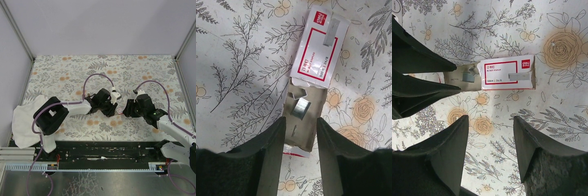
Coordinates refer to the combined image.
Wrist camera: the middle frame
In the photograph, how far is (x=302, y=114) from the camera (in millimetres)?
159

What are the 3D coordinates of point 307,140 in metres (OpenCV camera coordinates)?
(0.014, 0.044, 0.164)

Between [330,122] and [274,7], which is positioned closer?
[274,7]

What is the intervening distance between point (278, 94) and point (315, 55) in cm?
5.2

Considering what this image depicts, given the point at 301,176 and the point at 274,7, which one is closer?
the point at 274,7

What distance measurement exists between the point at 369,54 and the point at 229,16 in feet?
0.468

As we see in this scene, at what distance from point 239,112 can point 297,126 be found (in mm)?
57

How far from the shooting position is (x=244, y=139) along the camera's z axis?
0.156 metres

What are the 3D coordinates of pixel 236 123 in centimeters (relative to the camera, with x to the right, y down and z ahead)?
(-5.5, 2.4, 15.4)

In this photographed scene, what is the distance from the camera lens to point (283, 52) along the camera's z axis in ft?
0.503

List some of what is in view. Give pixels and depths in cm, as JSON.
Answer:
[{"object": "staple box", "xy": [316, 51], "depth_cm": 14.5}]

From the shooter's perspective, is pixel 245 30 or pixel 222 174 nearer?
pixel 222 174

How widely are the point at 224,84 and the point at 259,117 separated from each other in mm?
45

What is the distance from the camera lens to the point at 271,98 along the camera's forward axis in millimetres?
156

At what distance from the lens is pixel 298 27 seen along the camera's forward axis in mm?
153

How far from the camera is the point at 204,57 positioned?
0.471 ft

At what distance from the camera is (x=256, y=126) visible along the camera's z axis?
15.7cm

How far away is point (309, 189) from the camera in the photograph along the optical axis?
0.173 metres
